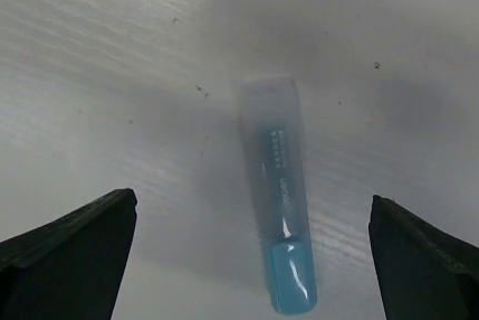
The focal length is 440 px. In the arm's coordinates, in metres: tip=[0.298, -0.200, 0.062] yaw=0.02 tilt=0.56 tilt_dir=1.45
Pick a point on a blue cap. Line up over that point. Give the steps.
Blue cap: at (287, 257)
Spot straight below the gripper: (243, 152)
Offset right in the picture ~ 0.019 m
Offset up in the picture ~ -0.047 m
Picture right, in the arm's axes = (cos(yaw), sin(yaw)) = (cos(0.02), sin(0.02)) = (1.000, 0.020)
Picture up, in the arm's axes = (-sin(yaw), cos(yaw)) = (-0.020, 1.000)
Move = offset right * picture right + offset up * picture up = 0.019 * (1.000, 0.020) + (-0.047) * (-0.020, 1.000) = (0.020, -0.047) m
Target = tip + move = (0.298, -0.200) + (0.020, -0.047) = (0.318, -0.247) m
Length of the move = sqrt(0.020**2 + (-0.047)**2) = 0.051 m
Lined up before moving (within 0.02 m)? 0.051 >= 0.02, so no
